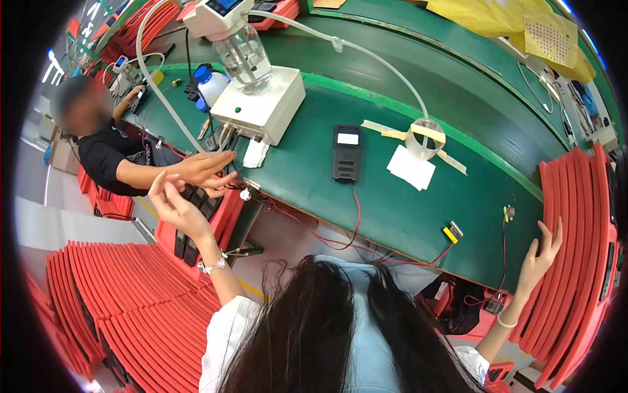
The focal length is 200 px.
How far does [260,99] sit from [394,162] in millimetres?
311

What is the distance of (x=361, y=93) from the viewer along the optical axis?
449 mm

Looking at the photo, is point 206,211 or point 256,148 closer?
point 256,148

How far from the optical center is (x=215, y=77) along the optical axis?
0.358 meters

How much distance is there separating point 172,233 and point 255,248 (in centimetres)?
52.0

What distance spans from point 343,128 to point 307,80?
0.616 ft

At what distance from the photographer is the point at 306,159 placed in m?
0.435

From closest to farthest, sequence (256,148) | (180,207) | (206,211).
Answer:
(180,207) → (256,148) → (206,211)

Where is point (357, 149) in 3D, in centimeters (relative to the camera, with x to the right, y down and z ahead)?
(6.9, -9.3, 40.4)

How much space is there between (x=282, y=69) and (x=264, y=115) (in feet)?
0.416

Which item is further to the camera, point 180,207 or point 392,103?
point 392,103

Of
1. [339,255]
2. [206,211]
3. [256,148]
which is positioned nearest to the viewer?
[256,148]

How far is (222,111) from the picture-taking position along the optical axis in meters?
0.361

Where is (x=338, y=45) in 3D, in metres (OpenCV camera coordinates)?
(0.028, -0.271, 0.292)

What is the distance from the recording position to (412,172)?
406mm

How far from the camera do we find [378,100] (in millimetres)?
446

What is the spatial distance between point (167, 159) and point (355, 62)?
37.74 inches

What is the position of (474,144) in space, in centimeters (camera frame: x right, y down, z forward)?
(38.9, -13.0, 39.9)

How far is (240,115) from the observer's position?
35.6cm

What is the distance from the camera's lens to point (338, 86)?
456 mm

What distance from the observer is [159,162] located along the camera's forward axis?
2.234 feet

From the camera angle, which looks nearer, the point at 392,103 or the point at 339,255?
the point at 392,103

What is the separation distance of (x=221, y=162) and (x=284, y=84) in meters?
0.209
